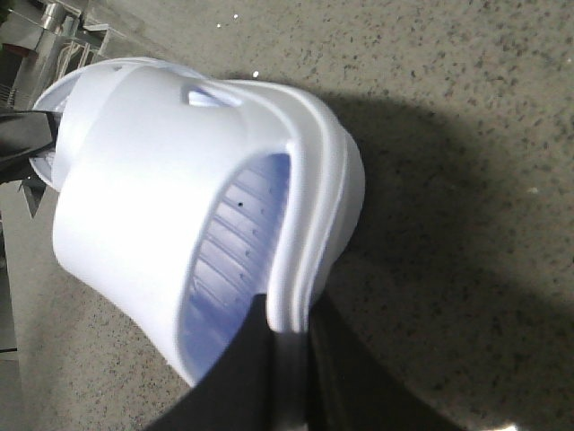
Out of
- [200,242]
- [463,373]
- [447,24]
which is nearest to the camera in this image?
[200,242]

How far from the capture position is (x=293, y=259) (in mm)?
97

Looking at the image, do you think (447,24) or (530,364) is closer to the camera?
(530,364)

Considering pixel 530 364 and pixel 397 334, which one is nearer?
pixel 530 364

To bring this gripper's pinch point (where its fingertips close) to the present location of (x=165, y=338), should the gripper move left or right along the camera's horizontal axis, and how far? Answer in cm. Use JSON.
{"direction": "left", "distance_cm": 3.7}

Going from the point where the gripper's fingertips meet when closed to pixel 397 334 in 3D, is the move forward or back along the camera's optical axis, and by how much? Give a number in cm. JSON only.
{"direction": "forward", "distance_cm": 4.7}

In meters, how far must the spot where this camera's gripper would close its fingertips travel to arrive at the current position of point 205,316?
0.041

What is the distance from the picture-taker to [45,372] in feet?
1.501

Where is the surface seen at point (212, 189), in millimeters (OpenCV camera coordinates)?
(-22, -5, 122)

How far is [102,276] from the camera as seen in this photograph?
14.2 centimetres

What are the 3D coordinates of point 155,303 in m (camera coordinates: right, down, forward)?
(-0.039, 0.028, 0.128)

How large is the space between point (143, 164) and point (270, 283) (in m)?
0.062

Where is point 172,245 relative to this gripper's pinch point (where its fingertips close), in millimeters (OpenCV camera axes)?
(-34, -21, 6)

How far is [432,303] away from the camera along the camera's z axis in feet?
0.518

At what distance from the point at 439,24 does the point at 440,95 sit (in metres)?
0.036

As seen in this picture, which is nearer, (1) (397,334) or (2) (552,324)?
(2) (552,324)

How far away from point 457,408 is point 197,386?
10.3cm

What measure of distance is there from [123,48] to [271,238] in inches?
21.84

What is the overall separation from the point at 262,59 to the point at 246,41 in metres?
0.036

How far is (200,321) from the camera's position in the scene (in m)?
0.143

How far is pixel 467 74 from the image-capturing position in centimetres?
17.5

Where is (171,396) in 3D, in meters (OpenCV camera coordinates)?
(-0.072, 0.115, 0.267)

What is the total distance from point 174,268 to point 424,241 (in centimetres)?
9.5

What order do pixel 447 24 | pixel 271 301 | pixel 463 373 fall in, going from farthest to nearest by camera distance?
1. pixel 447 24
2. pixel 463 373
3. pixel 271 301

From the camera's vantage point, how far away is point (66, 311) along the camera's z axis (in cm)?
45.9

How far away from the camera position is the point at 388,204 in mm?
185

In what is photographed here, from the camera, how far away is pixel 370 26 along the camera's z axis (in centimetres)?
22.7
